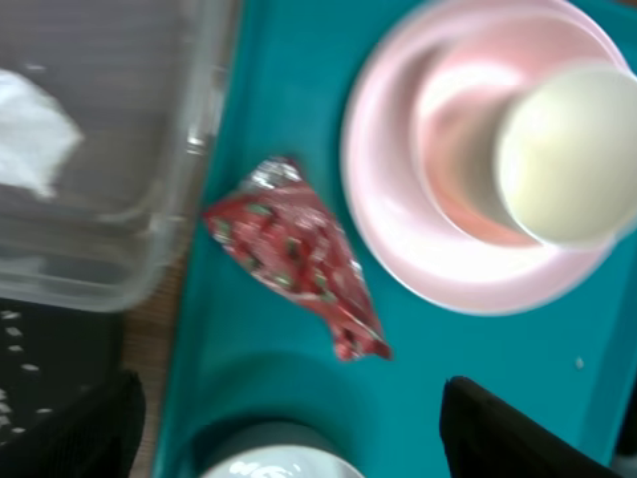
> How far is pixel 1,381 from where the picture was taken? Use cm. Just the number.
23.9
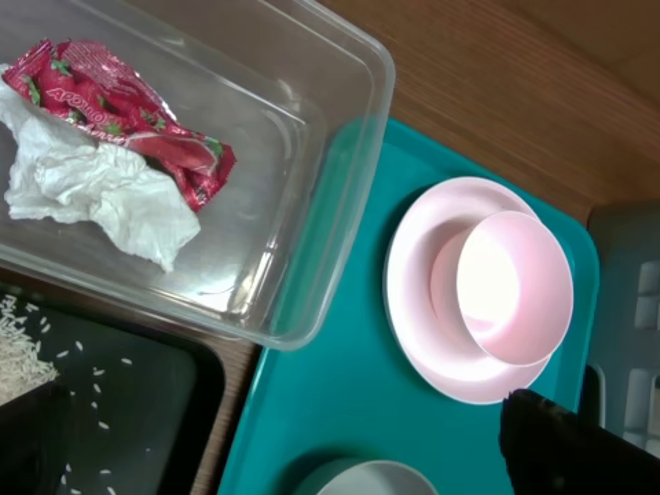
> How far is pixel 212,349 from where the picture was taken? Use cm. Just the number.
29.7
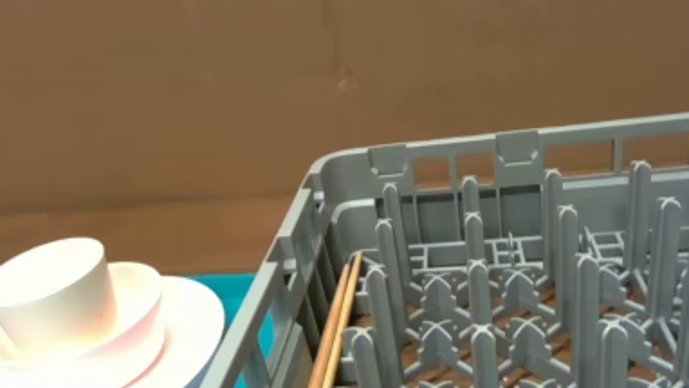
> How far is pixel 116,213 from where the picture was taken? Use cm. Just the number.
71.4
